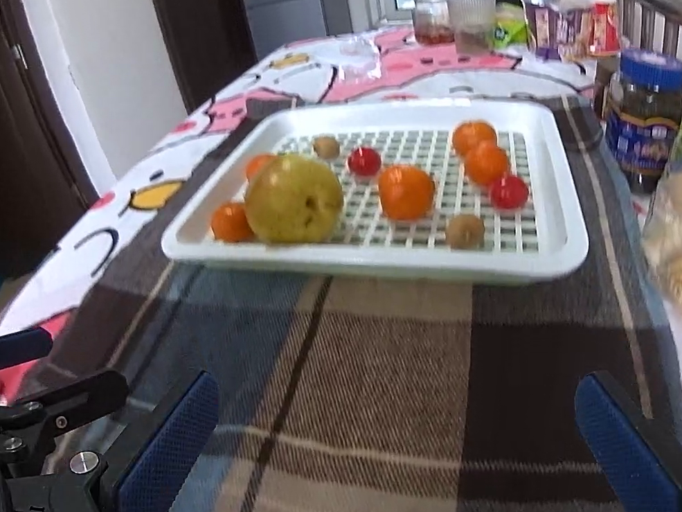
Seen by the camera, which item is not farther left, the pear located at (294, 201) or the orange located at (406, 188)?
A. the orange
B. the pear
A
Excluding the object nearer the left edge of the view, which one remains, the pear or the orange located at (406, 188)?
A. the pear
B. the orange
B
